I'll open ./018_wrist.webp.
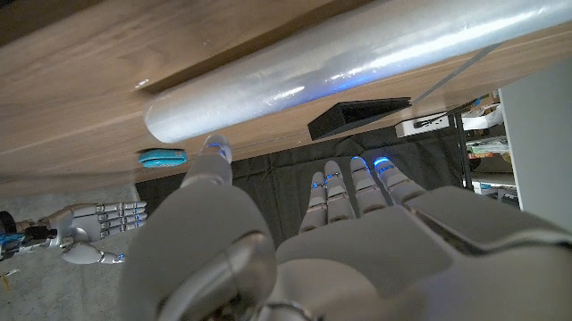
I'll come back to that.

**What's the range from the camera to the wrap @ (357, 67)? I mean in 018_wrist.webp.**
That's 13.7 centimeters.

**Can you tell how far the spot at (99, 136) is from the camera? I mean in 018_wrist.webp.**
Close to 27.9 centimeters.

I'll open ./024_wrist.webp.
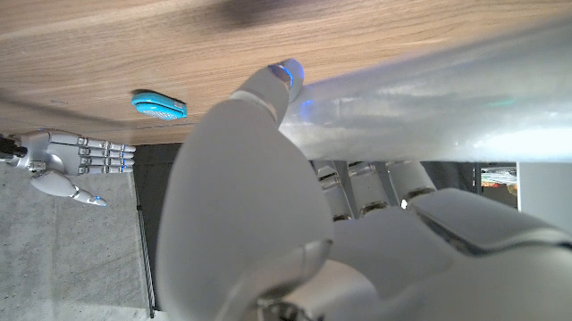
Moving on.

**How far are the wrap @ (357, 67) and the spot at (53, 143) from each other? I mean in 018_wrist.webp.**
Approximately 39.2 centimeters.

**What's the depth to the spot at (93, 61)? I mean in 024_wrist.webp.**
25.9 centimeters from the camera.

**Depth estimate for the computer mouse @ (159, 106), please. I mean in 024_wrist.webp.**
The camera is 35.7 centimeters from the computer mouse @ (159, 106).

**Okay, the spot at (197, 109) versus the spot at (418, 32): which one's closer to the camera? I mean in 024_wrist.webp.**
The spot at (418, 32) is the nearer one.

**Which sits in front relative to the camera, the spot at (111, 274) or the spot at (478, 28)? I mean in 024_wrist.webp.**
The spot at (478, 28) sits closer.

